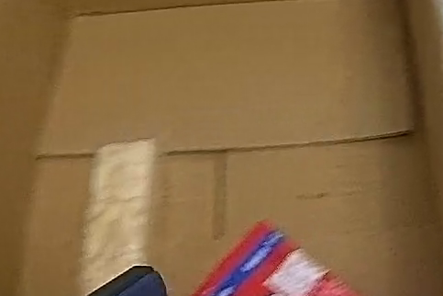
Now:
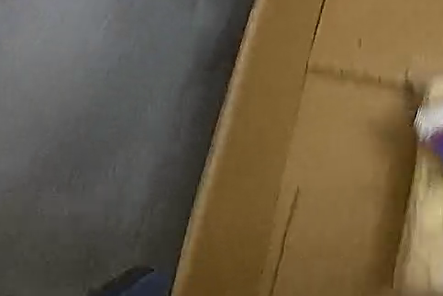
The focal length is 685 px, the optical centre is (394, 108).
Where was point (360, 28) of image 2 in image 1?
[72, 116]
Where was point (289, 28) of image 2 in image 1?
out of view
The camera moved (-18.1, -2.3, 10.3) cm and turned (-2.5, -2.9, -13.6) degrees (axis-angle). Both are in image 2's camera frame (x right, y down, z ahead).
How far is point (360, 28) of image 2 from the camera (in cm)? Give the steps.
In image 1: (72, 116)
Lens distortion: too large to triangulate
Estimated depth ≈ 35.6 cm
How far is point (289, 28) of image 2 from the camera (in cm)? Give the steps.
In image 1: out of view, so can't triangulate
Estimated depth ≈ 28.1 cm
